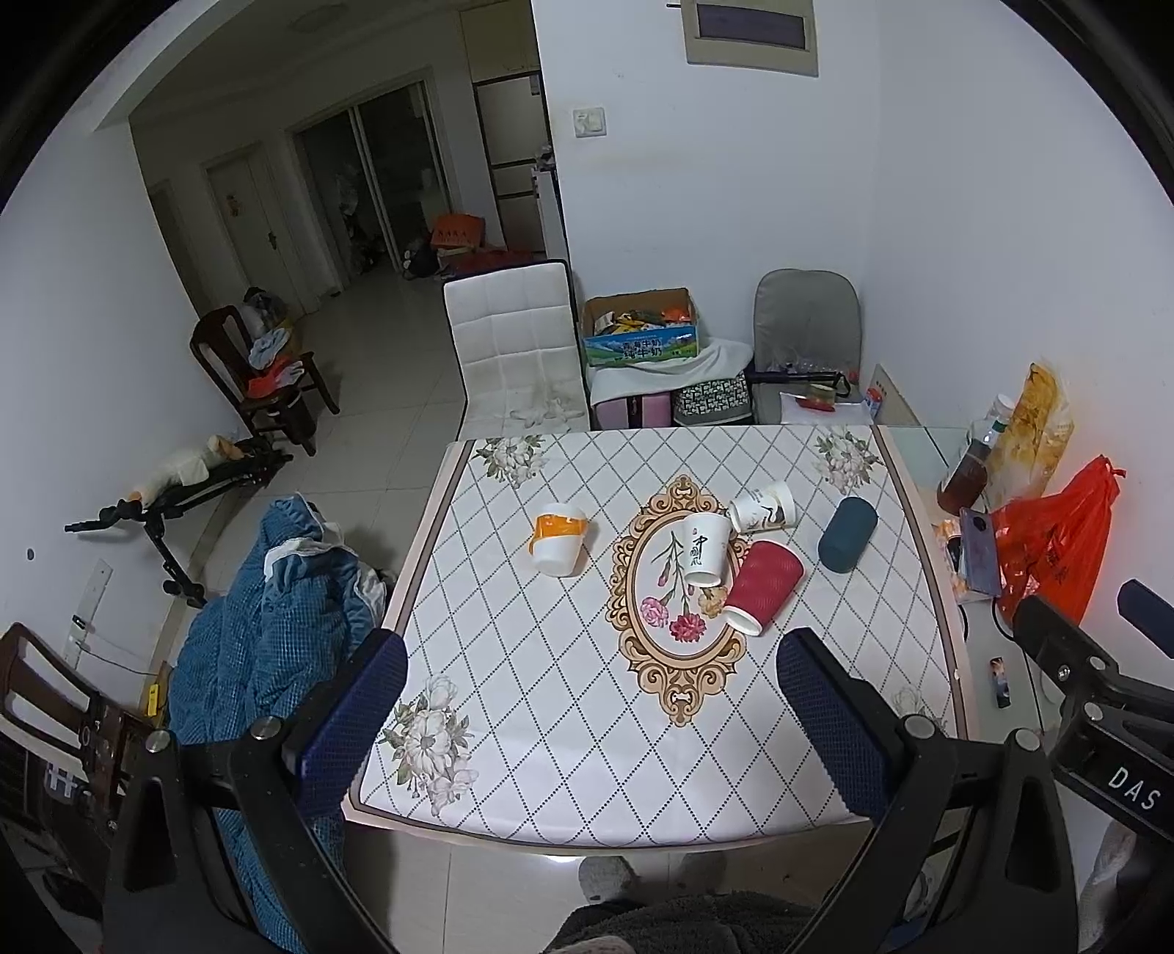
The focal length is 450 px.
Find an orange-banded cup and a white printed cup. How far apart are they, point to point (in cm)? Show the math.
Orange-banded cup: pixel (560, 538), depth ≈ 65.5 cm
White printed cup: pixel (705, 549), depth ≈ 61.8 cm
Difference across the image ≈ 20.6 cm
Depth difference = 65.5 − 61.8 = 3.7 cm
Total distance = √(difference across the image² + depth difference²) = √(20.6² + 3.7²) = 20.9 cm
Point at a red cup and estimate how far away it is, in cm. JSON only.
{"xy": [764, 585], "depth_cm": 55.8}
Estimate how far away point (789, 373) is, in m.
1.40
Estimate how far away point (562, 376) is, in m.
1.50
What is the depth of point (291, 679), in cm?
86.0
